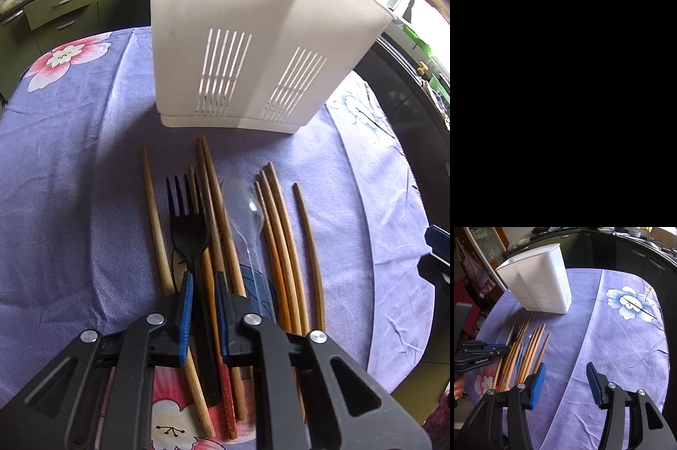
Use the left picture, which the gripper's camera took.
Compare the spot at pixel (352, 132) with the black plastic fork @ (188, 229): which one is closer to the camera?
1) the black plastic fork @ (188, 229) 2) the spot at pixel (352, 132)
1) the black plastic fork @ (188, 229)
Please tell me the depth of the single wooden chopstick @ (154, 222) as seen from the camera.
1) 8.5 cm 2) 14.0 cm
2) 14.0 cm
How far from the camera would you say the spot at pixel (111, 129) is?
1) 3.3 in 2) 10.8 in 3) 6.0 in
3) 6.0 in
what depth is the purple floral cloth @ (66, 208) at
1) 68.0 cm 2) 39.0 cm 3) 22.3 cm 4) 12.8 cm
4) 12.8 cm
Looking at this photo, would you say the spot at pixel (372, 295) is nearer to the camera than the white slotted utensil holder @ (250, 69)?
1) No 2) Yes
1) No
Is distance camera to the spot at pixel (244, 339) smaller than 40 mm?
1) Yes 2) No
2) No
